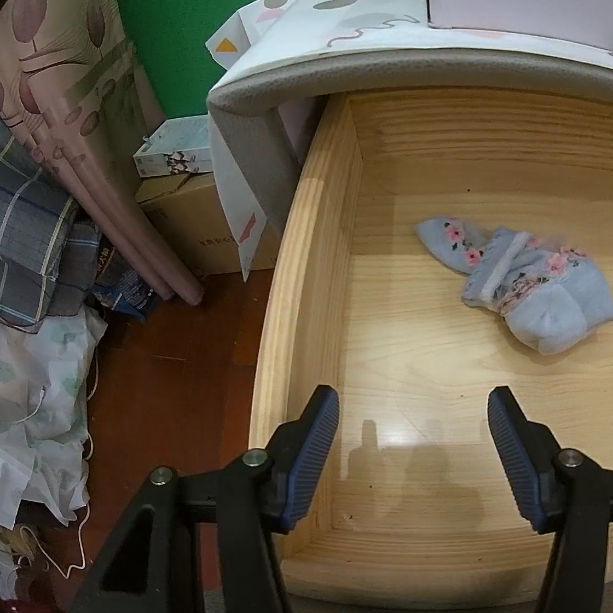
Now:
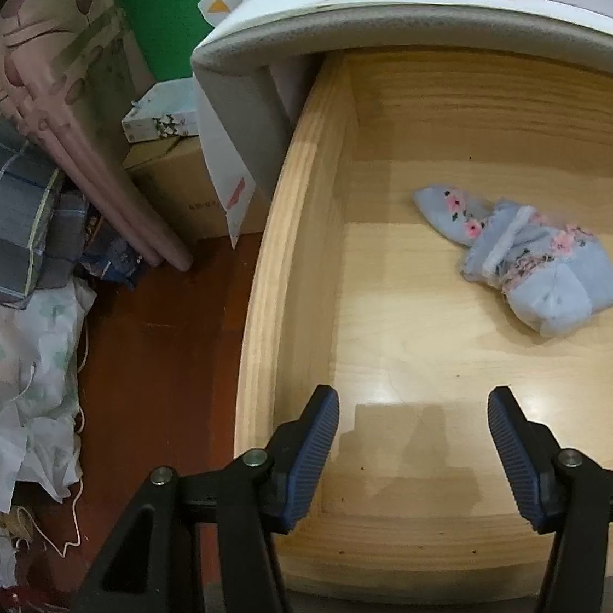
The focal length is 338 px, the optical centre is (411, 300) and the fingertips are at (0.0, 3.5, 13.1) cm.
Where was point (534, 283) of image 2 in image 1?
[530, 304]
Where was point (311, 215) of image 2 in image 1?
[319, 247]
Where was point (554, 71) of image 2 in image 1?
[541, 101]
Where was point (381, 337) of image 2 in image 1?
[387, 361]
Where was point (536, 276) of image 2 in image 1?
[532, 297]
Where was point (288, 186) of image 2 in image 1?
[297, 220]
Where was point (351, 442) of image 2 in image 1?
[359, 461]
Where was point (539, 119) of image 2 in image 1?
[533, 147]
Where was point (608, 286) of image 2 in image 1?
[602, 303]
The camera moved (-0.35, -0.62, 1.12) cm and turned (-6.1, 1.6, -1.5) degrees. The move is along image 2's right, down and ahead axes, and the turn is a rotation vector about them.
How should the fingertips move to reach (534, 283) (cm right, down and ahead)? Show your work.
In image 1: (530, 304)
Lens distortion: small
Corrected for the turn = (530, 304) rotated by (6.1, -1.6, 1.5) degrees = (520, 271)
Shift in x = 520 - 534 = -14 px
Pixels from centre = 520 - 411 = 109 px
Depth = (focal length * move right - pixels from centre * move ahead) / shift = (338 * (-0.35) - 109 * 1.12) / (-14) = (-118.3 - 122.08) / (-14) = -240.38 / (-14) = 17.2 cm
Right of the camera ≈ 6.5 cm
Down from the camera ≈ -0.9 cm
Offset = (right, down, depth) - fingertips = (6.5, -0.9, 17.2) - (0.0, 3.5, 13.1) = (6.5, -4.4, 4.1) cm
Between the fingers? no
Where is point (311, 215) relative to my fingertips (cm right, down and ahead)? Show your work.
In image 1: (319, 247)
Lens distortion: small
Corrected for the turn = (319, 247) rotated by (6.1, -1.6, 1.5) degrees = (308, 206)
Shift in y = 206 - 215 = -9 px, too small to triangulate
Depth ≈ 15.0 cm
Right of the camera ≈ -4.7 cm
Down from the camera ≈ -4.0 cm
Offset = (right, down, depth) - fingertips = (-4.7, -4.0, 15.0) - (0.0, 3.5, 13.1) = (-4.7, -7.5, 1.9) cm
Between the fingers? no
